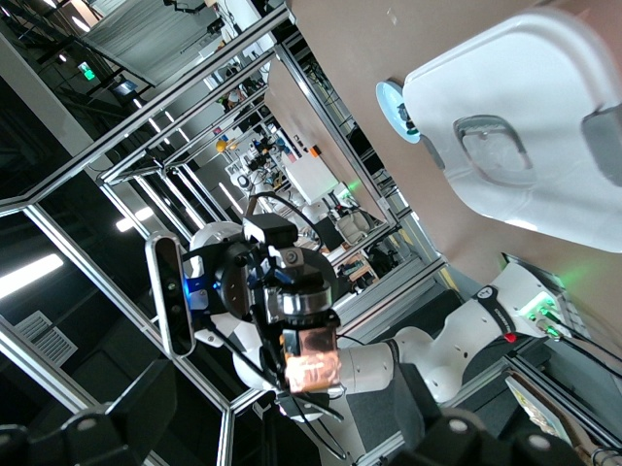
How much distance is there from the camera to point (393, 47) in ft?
2.649

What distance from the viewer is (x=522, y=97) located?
1.072 ft

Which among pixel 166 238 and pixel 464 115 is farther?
pixel 464 115

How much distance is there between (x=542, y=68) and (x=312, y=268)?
235 mm

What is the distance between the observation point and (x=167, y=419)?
14.0cm

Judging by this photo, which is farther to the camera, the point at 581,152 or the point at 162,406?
the point at 581,152

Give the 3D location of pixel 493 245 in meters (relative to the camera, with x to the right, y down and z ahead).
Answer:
(0.493, 0.029, 1.026)

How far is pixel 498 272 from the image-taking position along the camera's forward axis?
113.1cm

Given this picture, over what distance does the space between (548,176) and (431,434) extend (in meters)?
0.345

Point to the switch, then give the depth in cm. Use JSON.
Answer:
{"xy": [510, 338], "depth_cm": 93.7}

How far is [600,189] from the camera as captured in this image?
31.5cm

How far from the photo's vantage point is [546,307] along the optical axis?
0.883 meters

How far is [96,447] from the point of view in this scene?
0.096 m

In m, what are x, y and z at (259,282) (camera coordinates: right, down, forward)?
(-0.045, 0.041, 0.315)

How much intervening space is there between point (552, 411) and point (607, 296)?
1.136 meters

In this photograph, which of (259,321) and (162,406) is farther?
(259,321)

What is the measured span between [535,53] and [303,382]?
0.294 meters

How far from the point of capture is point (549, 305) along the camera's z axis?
88.2 cm
